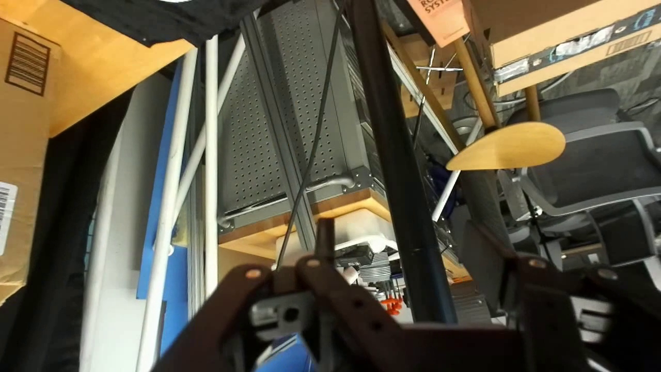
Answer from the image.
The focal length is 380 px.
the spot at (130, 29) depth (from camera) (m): 0.49
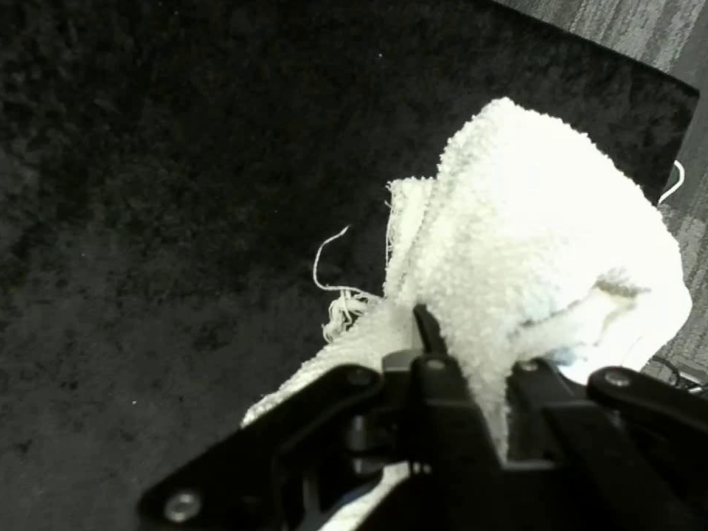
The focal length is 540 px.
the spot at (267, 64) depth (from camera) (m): 0.27
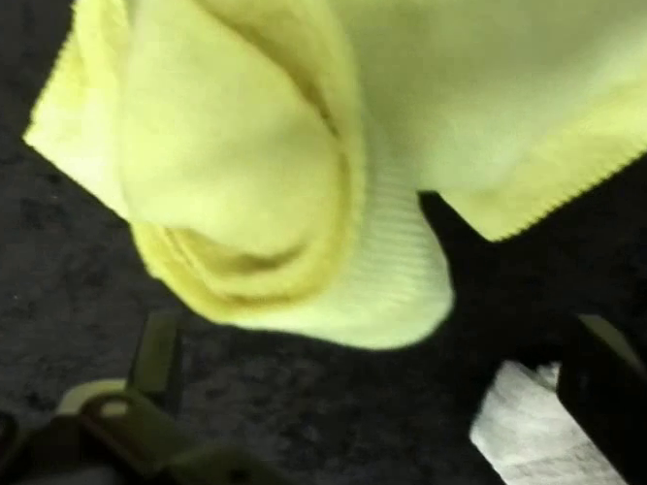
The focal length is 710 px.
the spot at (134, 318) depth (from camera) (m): 0.25
